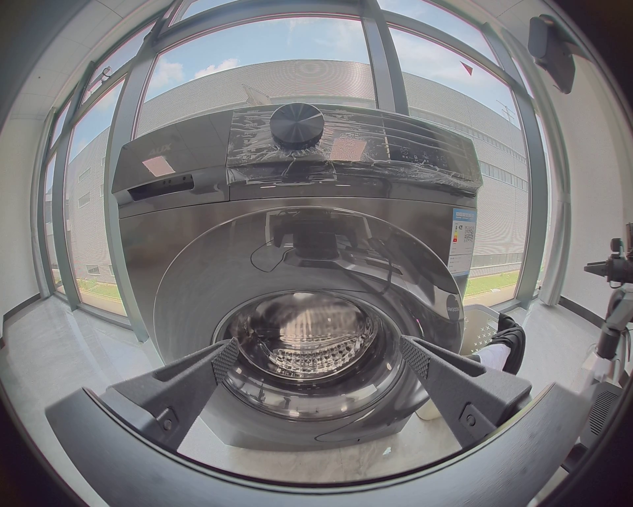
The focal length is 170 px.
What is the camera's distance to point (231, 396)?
0.816 feet

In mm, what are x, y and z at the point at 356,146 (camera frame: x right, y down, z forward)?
(49, -129, 184)

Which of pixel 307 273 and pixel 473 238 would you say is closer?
pixel 307 273

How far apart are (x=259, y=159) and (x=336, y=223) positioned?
115 mm

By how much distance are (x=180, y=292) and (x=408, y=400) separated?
415 millimetres

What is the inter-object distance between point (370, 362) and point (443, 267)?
0.873 feet

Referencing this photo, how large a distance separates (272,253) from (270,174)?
0.302 feet

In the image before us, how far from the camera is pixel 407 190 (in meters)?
0.203

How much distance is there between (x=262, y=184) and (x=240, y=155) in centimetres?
4.4

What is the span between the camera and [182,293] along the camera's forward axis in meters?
0.179

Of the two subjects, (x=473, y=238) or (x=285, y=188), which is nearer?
(x=285, y=188)

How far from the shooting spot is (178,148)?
0.545ft

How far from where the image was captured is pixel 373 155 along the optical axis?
187 millimetres

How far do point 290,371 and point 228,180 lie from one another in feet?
1.347

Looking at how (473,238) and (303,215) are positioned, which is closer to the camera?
(303,215)

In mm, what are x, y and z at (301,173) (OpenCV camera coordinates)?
(-16, -91, 186)

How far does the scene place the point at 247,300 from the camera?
0.668 ft

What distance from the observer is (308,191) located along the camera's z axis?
0.194m

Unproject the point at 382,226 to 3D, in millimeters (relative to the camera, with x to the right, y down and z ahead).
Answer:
(65, -26, 162)

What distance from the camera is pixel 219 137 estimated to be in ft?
0.558

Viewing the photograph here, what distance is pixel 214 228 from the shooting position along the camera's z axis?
16.1 centimetres
